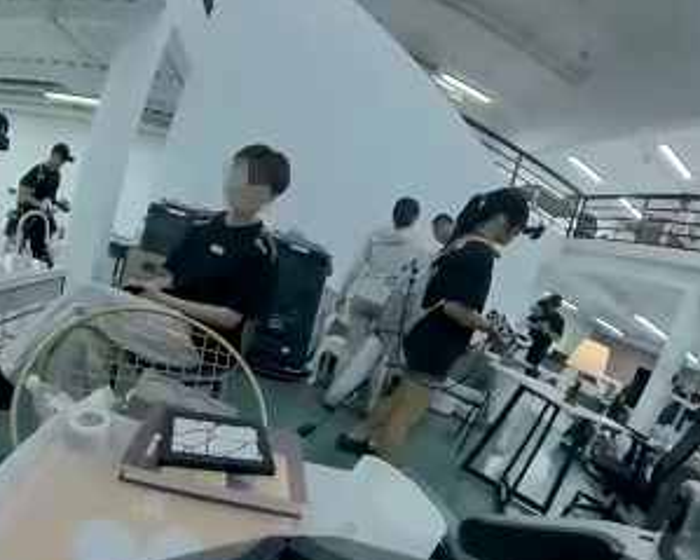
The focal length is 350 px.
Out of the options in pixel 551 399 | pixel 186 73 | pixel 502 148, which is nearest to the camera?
pixel 551 399

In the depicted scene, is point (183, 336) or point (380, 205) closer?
point (183, 336)

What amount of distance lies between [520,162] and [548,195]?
0.671 m

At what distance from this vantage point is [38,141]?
3284 millimetres

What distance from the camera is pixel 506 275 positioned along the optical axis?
356.8cm

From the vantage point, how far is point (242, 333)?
1258 mm

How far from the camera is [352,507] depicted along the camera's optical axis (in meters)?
0.359

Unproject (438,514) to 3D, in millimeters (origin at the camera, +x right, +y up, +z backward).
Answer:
(107, -246, -330)

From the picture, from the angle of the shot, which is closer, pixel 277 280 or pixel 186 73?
pixel 277 280

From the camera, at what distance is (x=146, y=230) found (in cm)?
214.1

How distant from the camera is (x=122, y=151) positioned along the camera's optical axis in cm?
195.6

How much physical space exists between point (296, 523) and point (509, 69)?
6024 millimetres

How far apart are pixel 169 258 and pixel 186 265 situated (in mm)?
140

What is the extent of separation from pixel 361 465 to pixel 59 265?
2.346m

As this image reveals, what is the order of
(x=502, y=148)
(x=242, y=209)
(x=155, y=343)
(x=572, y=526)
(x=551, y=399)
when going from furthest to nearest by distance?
(x=502, y=148) → (x=551, y=399) → (x=242, y=209) → (x=155, y=343) → (x=572, y=526)

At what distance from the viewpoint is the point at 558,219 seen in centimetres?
549.3

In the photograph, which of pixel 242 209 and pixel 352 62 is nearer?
pixel 242 209

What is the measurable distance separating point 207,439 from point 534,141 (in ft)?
20.446

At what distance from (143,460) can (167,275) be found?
4.161 ft

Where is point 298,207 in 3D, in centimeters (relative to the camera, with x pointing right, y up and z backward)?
(-40.1, 59.1, -287.6)

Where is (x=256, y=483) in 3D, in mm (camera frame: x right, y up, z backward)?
(-109, -245, -368)

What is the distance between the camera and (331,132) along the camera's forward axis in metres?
2.928

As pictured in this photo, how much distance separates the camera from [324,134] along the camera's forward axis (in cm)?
291.0
